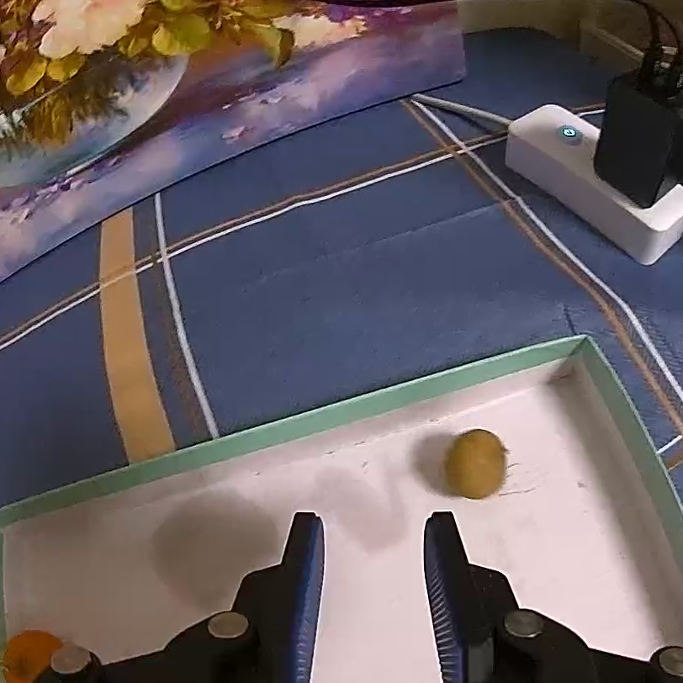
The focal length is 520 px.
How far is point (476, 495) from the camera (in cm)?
19.1
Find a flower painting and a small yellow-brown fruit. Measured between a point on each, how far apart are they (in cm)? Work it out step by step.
Flower painting: pixel (35, 29), depth ≈ 20.7 cm
Small yellow-brown fruit: pixel (477, 463), depth ≈ 18.7 cm
Difference in the image plane ≈ 35.1 cm
Depth difference = 20.7 − 18.7 = 2.0 cm
Total distance = √(difference in the image plane² + depth difference²) = √(35.1² + 2.0²) = 35.2 cm
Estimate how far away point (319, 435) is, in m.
0.209
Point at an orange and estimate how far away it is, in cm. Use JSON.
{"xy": [29, 659], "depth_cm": 16.0}
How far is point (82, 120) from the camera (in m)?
0.264
